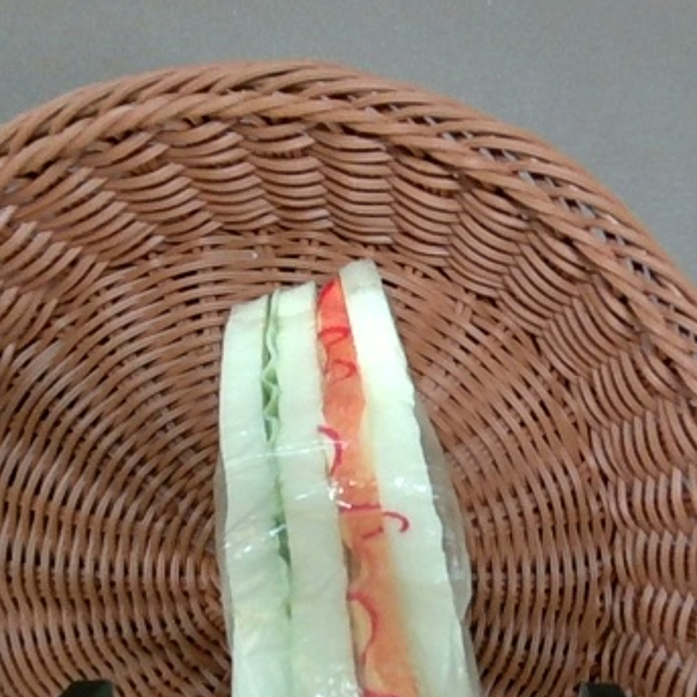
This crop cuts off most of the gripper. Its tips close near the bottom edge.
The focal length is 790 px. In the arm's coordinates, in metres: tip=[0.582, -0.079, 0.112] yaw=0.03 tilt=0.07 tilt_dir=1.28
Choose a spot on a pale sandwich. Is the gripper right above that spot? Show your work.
Pale sandwich: at (346, 616)
Spot straight below the gripper: (353, 695)
Gap right in the picture ~ -0.002 m
Gap up in the picture ~ 0.016 m
Picture right, in the arm's axes = (cos(yaw), sin(yaw)) = (cos(0.03), sin(0.03)) = (1.000, 0.030)
Picture up, in the arm's axes = (-sin(yaw), cos(yaw)) = (-0.030, 1.000)
Move = gap right * picture right + gap up * picture up = -0.002 * (1.000, 0.030) + 0.016 * (-0.030, 1.000) = (-0.002, 0.016) m
Goal = tip + move = (0.582, -0.079) + (-0.002, 0.016) = (0.580, -0.063) m
Length of the move = sqrt((-0.002)**2 + 0.016**2) = 0.016 m
Lined up (within 0.02 m)? 0.016 < 0.02, so yes
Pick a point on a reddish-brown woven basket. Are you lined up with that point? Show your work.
Reddish-brown woven basket: at (610, 435)
Spot straight below the gripper: (353, 695)
Gap right in the picture ~ 0.077 m
Gap up in the picture ~ 0.045 m
Picture right, in the arm's axes = (cos(yaw), sin(yaw)) = (cos(0.03), sin(0.03)) = (1.000, 0.030)
Picture up, in the arm's axes = (-sin(yaw), cos(yaw)) = (-0.030, 1.000)
Move = gap right * picture right + gap up * picture up = 0.077 * (1.000, 0.030) + 0.045 * (-0.030, 1.000) = (0.076, 0.047) m
Goal = tip + move = (0.582, -0.079) + (0.076, 0.047) = (0.658, -0.032) m
Length of the move = sqrt(0.076**2 + 0.047**2) = 0.089 m
Lined up (within 0.02 m)? 0.089 >= 0.02, so no
